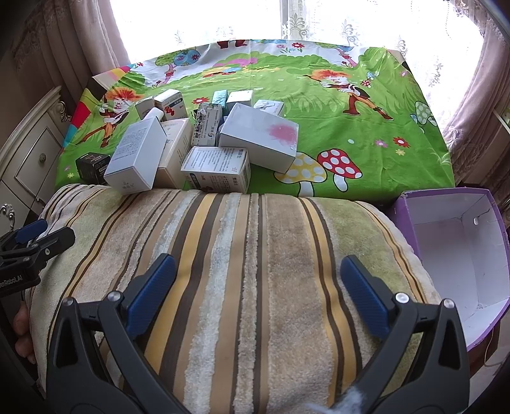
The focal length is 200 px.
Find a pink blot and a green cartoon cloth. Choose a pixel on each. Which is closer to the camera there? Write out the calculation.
Pink blot: pixel (286, 134), depth ~ 22.6 cm
Green cartoon cloth: pixel (370, 141), depth ~ 26.5 cm
Depths: 22.6 < 26.5
Answer: pink blot
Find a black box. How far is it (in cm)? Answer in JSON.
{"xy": [92, 164], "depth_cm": 22.1}
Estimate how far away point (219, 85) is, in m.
0.412
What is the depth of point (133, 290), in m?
0.068
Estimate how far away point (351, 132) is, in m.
0.278
